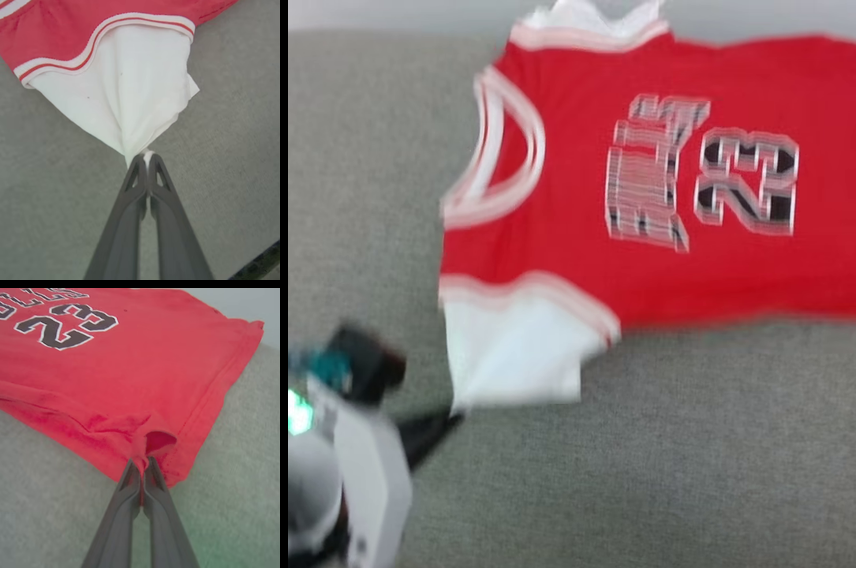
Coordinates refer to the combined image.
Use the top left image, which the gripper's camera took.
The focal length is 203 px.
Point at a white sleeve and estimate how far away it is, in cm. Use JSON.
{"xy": [126, 91], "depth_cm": 16.2}
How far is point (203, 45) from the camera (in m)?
0.237
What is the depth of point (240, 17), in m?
0.256
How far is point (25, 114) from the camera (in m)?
0.198
